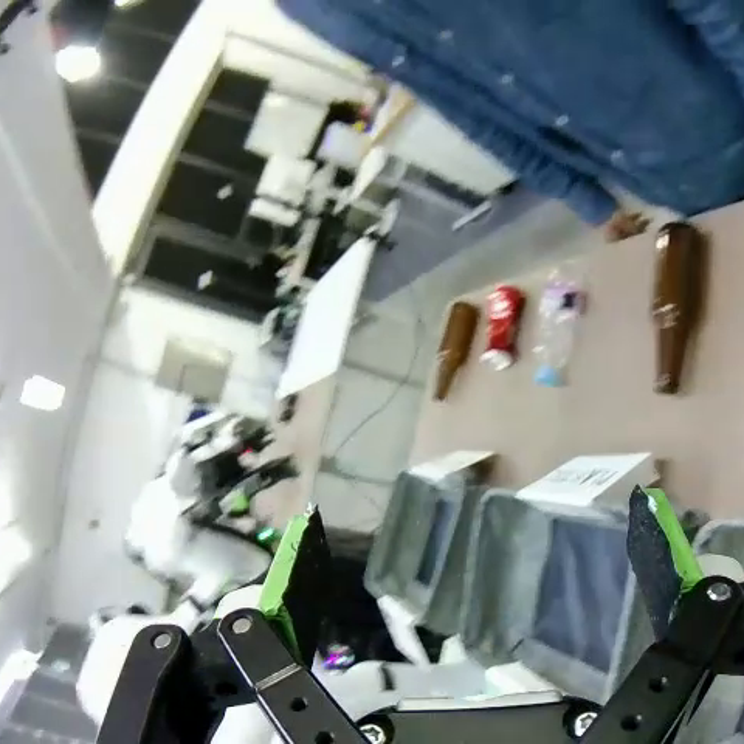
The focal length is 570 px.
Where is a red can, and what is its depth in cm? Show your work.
Position in the image: (504, 306)
Endpoints: (495, 367), (508, 285)
Span in the image = √((508 − 495)² + (367 − 285)²) = 83 px
Physical span ≈ 12.6 cm
Depth = focal length × physical span / span in the image = 570 × 12.6 / 83 = 86.5 cm
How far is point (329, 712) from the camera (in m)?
0.077
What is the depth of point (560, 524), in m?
0.638
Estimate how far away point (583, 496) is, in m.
0.494
